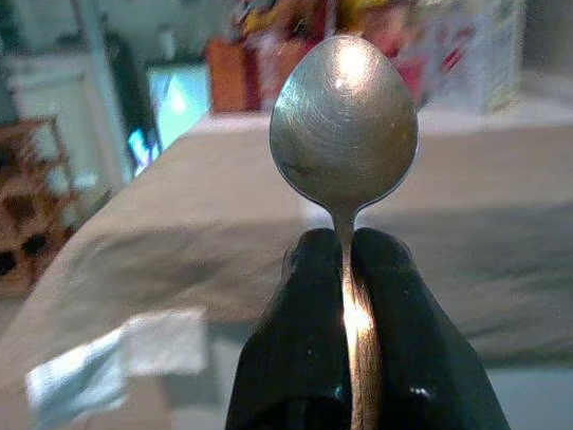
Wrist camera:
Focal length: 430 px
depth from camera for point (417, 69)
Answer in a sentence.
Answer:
The z-distance from the camera to point (417, 69) is 57.8 cm.
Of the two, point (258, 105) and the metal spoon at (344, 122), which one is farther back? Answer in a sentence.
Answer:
In terms of distance to the camera, between point (258, 105) and the metal spoon at (344, 122) the larger belongs to point (258, 105).
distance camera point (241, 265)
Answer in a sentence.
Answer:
Looking through the camera, point (241, 265) is about 33.2 cm away.
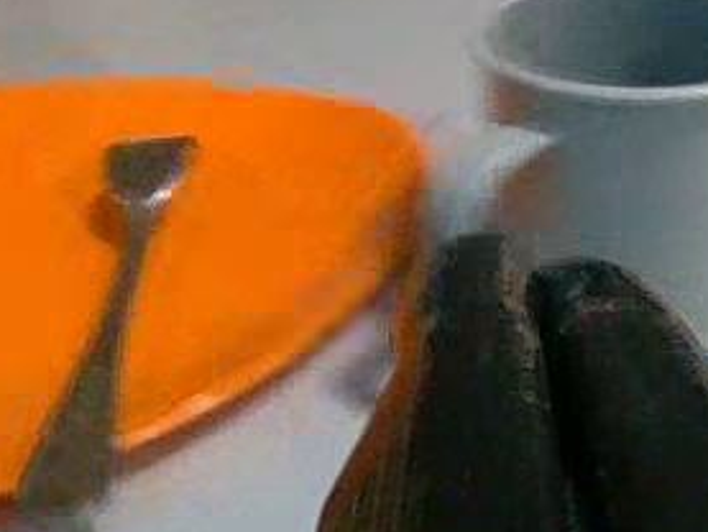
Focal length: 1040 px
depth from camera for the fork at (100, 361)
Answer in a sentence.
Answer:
The z-distance from the camera to the fork at (100, 361) is 26.2 cm.
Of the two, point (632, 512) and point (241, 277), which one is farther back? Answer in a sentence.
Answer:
In terms of distance to the camera, between point (632, 512) and point (241, 277) the larger belongs to point (241, 277).
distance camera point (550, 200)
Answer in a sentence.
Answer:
Looking through the camera, point (550, 200) is about 23.3 cm away.
